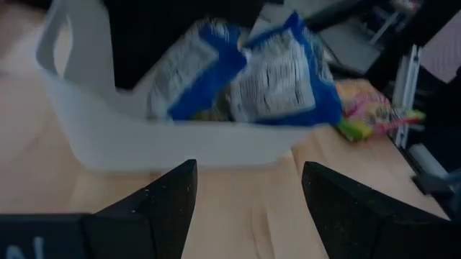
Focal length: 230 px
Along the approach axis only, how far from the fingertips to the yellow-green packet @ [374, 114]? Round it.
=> around 19cm
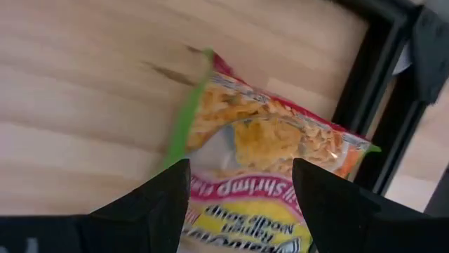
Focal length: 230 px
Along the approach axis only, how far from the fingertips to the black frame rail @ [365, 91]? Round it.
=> around 10cm
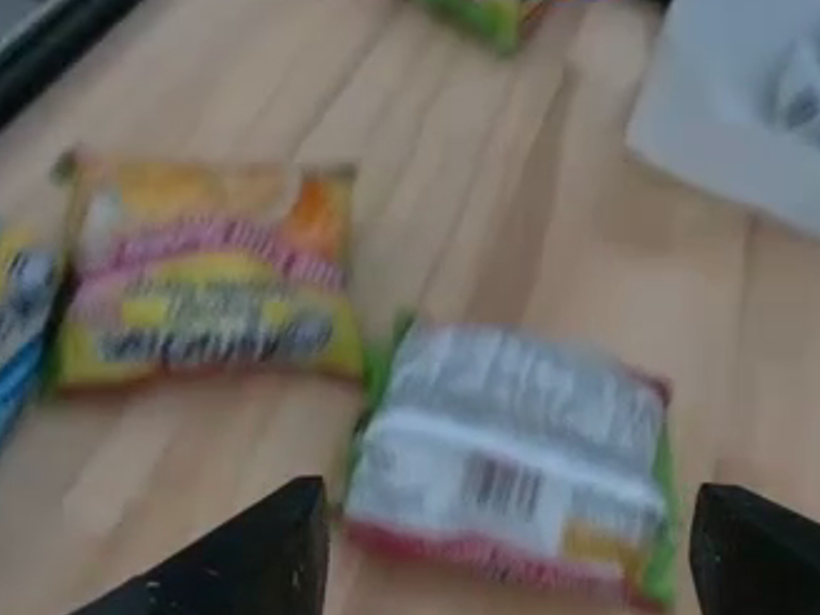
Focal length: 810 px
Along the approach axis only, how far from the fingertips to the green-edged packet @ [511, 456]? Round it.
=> around 18cm
